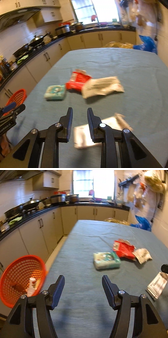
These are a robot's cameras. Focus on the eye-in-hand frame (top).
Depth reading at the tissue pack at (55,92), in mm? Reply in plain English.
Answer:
Maybe 251mm.
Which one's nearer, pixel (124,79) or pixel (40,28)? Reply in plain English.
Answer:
I'd say pixel (124,79).
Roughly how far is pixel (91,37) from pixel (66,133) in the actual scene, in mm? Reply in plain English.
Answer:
It comes to 1658mm.
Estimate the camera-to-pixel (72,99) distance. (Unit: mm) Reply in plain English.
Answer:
Somewhere near 241mm.
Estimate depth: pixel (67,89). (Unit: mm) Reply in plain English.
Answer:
The depth is 265mm.
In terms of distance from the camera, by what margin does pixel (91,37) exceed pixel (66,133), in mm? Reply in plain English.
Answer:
Depth difference is 1322mm.
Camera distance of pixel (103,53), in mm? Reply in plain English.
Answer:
The depth is 448mm.
